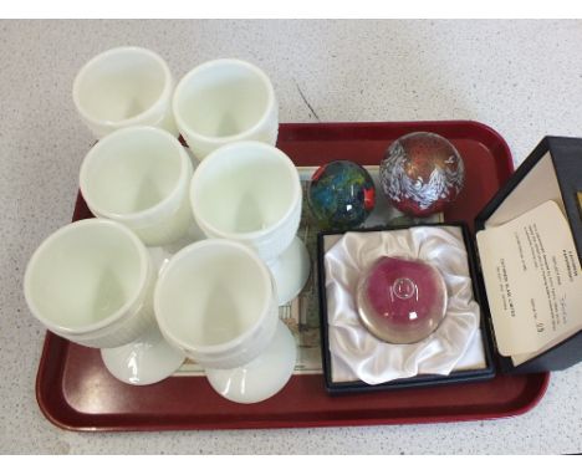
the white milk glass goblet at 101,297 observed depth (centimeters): 66.4
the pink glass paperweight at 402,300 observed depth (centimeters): 67.8
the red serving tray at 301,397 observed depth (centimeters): 70.7
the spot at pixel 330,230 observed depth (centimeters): 73.3
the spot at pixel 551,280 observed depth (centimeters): 63.4
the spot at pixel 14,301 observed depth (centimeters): 76.3
